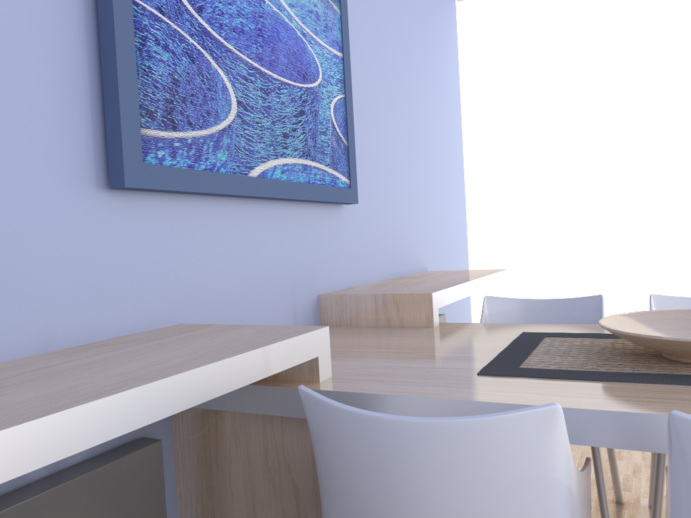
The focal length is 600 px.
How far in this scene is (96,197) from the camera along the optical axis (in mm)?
1399

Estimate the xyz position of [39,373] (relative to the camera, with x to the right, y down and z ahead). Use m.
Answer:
(-0.53, 0.20, 1.04)

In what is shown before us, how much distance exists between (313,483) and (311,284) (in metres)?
0.97

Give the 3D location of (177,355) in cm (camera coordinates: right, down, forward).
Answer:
(-32, 18, 114)

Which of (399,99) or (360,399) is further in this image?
(399,99)

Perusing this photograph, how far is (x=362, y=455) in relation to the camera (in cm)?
95

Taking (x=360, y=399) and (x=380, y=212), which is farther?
(x=380, y=212)

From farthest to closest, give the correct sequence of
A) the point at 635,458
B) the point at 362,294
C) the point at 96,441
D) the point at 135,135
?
the point at 635,458 > the point at 362,294 > the point at 135,135 > the point at 96,441

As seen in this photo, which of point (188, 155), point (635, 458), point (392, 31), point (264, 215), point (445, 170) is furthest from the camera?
point (445, 170)

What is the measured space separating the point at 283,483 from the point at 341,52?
169 cm

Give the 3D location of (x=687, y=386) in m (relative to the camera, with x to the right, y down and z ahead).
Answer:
(0.67, 0.25, 1.17)

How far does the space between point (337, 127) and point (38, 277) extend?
1.38m

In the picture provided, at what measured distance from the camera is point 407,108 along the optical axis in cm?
326

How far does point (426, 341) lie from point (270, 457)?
2.04ft

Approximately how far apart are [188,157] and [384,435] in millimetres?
981

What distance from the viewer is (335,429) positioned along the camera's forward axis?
3.23 ft

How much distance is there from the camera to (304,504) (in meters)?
1.41

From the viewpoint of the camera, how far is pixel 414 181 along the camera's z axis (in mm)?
3325

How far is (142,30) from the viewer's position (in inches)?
57.2

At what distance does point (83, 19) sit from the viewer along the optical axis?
4.54ft

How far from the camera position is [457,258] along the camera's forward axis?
4.00 m

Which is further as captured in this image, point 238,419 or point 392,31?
point 392,31

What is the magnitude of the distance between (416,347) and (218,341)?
671 mm
